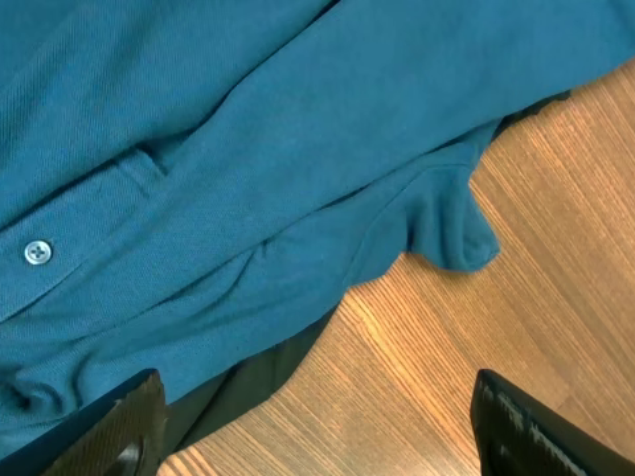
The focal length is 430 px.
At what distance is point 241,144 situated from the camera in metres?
0.219

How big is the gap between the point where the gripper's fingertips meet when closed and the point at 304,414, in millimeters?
194

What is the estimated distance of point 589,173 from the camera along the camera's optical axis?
330 mm

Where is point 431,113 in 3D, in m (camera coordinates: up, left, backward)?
(0.073, -0.067, -0.250)

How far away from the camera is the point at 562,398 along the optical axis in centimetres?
32.8

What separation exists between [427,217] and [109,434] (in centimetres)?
20.6

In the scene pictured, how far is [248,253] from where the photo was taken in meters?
0.227

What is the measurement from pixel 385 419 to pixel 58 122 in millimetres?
256

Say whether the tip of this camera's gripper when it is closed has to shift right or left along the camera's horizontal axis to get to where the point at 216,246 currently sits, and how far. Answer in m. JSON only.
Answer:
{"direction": "left", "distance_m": 0.052}

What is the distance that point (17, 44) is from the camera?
0.199 meters

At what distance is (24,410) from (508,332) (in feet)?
0.978

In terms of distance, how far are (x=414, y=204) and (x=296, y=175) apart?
69 millimetres

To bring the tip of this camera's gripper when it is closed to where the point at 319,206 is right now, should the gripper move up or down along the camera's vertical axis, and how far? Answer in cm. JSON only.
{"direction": "up", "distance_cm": 5.1}

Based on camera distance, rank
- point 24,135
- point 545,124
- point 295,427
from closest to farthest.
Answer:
point 24,135, point 295,427, point 545,124

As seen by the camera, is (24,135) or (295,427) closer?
(24,135)

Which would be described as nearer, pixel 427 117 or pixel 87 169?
pixel 87 169

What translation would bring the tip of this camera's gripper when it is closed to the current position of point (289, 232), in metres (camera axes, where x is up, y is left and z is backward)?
(0.037, 0.016, -0.139)

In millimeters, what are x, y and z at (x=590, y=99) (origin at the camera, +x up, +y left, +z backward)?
(108, -213, -329)

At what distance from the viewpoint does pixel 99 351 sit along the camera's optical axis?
209mm

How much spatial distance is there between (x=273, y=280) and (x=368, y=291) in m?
0.075

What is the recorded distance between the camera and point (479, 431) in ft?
0.302

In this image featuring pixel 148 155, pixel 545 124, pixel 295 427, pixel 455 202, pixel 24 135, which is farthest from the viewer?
pixel 545 124

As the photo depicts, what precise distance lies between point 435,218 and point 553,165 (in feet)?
0.451

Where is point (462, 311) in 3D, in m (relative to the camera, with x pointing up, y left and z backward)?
(-0.052, -0.103, -0.302)

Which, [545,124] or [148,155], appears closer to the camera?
[148,155]

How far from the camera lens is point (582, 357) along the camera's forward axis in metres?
0.332

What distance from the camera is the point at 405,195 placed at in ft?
0.785
